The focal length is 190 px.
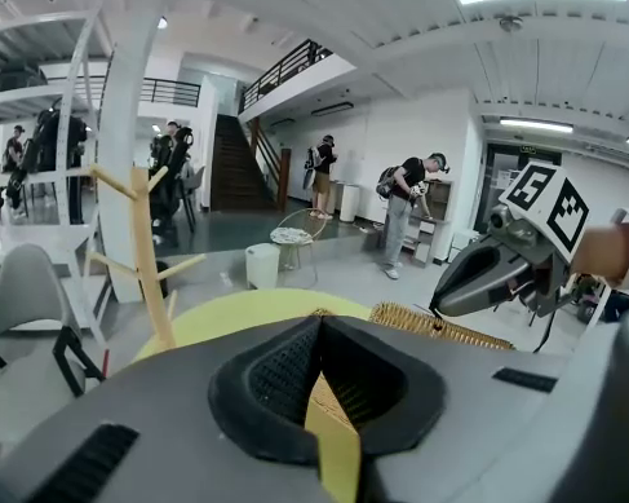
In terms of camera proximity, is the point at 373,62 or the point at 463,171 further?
the point at 463,171

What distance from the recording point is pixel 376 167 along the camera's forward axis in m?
3.384

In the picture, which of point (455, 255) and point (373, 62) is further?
point (455, 255)

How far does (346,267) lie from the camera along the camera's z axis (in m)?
2.575

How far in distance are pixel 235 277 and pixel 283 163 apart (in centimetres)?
259.3

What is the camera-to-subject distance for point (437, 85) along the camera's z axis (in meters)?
2.107

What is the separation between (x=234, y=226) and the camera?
2.499 m

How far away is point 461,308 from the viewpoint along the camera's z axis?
17.5cm

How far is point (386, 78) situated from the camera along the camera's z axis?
2.037m

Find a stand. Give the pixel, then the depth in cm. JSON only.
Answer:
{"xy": [145, 264], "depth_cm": 18.1}

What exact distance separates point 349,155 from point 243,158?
272.2 cm

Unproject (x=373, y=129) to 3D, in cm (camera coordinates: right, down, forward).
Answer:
(115.6, -231.5, 320.4)

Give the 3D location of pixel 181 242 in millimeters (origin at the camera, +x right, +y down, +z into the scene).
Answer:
(-1357, -55, 1789)

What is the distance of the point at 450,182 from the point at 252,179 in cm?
395.1

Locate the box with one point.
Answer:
(441, 326)

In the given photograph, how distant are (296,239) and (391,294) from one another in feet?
3.899

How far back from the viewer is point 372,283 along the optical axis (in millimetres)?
2228

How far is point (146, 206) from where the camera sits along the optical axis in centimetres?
16.7

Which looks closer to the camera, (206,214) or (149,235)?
(149,235)
